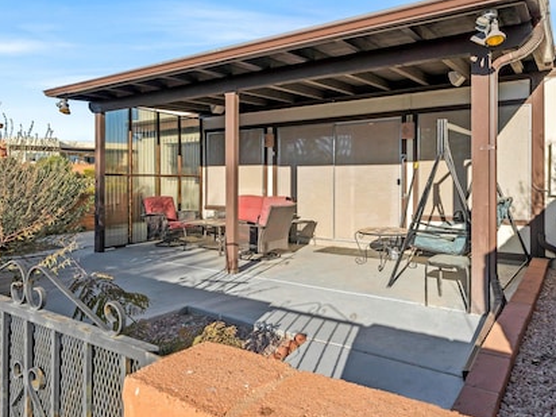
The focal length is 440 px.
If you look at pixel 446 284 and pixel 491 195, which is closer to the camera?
pixel 491 195

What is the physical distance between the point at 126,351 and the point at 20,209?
3.76m

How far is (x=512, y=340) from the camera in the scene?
301 cm

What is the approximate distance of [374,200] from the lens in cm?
752

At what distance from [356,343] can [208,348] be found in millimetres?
2372

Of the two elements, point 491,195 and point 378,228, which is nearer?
point 491,195

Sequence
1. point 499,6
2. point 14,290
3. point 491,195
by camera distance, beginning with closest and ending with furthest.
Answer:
point 14,290
point 499,6
point 491,195

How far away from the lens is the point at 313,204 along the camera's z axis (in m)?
8.32

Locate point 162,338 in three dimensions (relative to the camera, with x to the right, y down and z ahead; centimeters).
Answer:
(-89, 100, 345)

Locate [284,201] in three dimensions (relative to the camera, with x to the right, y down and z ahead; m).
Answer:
(0.13, -0.13, 8.33)

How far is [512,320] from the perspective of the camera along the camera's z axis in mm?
3418

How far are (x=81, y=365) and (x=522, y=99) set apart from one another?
651 centimetres

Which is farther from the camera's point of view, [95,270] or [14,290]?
[95,270]

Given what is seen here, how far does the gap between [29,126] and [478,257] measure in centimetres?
524

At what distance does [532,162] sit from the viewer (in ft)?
19.5

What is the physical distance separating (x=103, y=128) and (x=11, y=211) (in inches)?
156

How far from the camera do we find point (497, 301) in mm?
3858

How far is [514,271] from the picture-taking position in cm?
564

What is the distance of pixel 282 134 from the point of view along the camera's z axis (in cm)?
871

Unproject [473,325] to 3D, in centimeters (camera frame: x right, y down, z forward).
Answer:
(163, 98, 357)

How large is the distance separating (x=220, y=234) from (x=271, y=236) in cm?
119

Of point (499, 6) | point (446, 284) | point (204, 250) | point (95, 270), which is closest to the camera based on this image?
point (499, 6)

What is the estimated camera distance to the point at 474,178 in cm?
405
